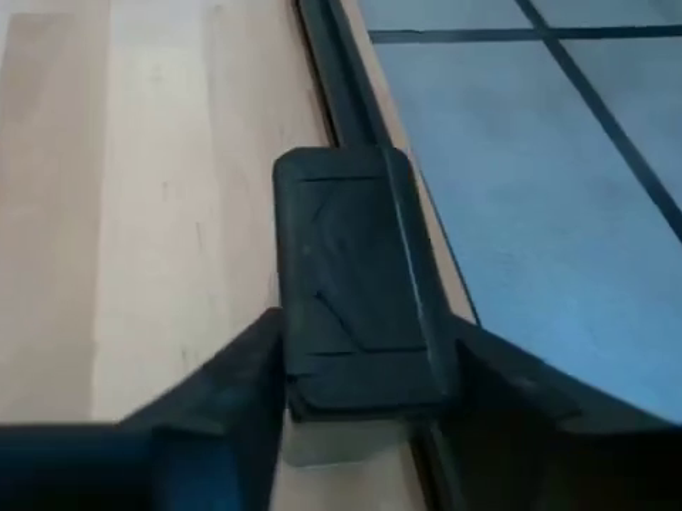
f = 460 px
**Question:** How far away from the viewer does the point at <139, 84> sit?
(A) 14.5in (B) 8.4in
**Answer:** B

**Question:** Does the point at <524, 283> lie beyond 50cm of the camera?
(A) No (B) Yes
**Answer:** B

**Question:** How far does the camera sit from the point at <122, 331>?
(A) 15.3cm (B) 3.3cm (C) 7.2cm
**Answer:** A

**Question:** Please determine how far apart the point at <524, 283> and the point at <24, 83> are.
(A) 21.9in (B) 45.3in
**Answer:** B

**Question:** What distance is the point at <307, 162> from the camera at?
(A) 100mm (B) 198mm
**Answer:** A

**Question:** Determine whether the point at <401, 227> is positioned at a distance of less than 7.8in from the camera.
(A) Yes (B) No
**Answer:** A

